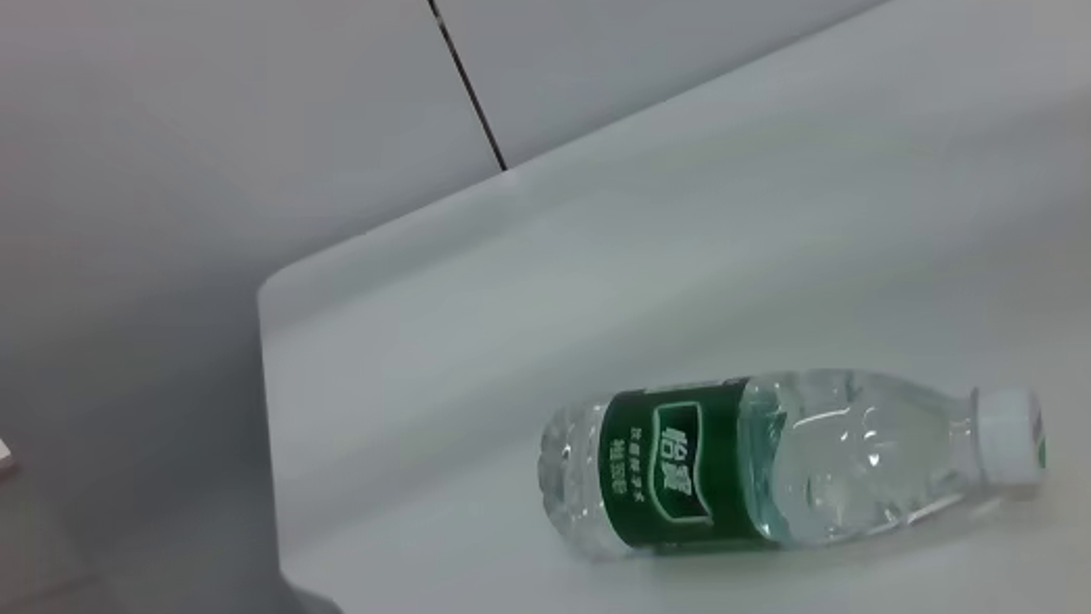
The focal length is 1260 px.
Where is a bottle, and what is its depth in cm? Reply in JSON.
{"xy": [813, 458], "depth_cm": 42.1}
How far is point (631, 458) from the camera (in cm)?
43.8
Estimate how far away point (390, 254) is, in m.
0.845
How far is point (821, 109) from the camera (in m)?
0.825
